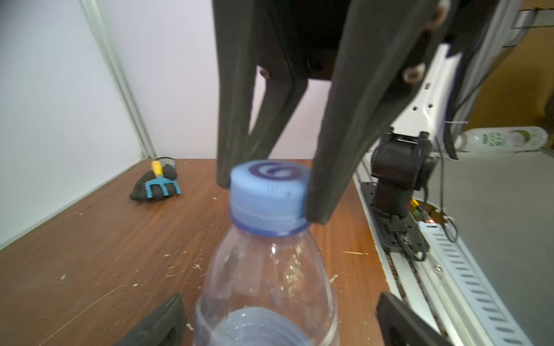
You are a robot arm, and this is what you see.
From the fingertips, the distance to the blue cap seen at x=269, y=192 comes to 0.06 m.
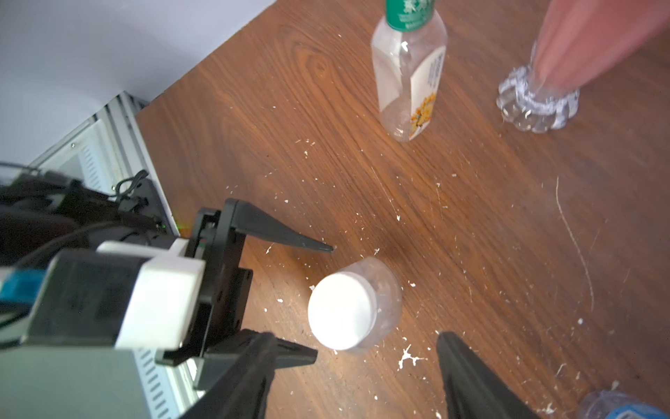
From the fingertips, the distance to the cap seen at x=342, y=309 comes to 0.04 m.
